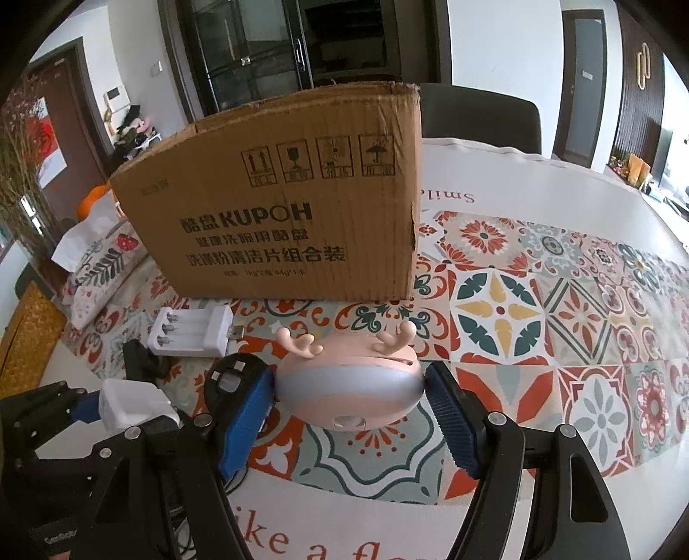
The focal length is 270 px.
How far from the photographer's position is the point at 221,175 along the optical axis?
0.132 metres

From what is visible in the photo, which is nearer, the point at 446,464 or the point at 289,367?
the point at 289,367

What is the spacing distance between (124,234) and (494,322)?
1.537 ft

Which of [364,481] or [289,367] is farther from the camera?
[364,481]

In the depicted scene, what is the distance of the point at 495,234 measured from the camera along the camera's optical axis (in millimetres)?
253

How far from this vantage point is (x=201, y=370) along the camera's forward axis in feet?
0.630

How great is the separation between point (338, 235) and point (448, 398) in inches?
4.47

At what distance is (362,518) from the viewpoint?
4.56 inches

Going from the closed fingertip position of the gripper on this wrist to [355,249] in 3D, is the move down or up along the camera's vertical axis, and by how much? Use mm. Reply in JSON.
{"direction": "up", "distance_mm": 67}

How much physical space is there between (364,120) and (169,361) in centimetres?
23.9

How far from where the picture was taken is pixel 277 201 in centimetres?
14.5

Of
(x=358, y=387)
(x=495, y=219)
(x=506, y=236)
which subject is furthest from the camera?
(x=495, y=219)

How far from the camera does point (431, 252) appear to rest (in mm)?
246

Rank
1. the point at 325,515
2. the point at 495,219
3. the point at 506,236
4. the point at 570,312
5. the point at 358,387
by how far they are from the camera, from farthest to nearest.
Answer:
the point at 495,219 > the point at 506,236 > the point at 570,312 > the point at 325,515 > the point at 358,387

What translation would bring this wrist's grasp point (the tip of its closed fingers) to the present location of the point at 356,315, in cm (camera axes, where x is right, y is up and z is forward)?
(0.5, 2.2, 8.1)

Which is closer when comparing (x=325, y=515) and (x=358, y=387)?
(x=358, y=387)

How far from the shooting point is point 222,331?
0.646 feet

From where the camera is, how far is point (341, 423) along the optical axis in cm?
11.3

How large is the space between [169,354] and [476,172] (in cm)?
46.6

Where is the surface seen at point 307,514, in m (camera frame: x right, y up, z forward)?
(-0.025, -0.132, 0.120)

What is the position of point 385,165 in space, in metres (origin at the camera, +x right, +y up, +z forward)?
(0.019, 0.066, 0.122)

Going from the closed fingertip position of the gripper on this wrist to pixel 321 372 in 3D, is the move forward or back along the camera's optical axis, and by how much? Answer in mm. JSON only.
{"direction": "back", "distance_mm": 31}

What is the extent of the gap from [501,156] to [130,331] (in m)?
0.658

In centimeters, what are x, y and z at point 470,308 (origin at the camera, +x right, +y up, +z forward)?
(9.9, -0.9, 20.0)

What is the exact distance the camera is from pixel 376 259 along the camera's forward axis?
0.174m

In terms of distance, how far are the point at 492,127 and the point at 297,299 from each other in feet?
2.237

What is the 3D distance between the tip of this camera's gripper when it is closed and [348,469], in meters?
0.069
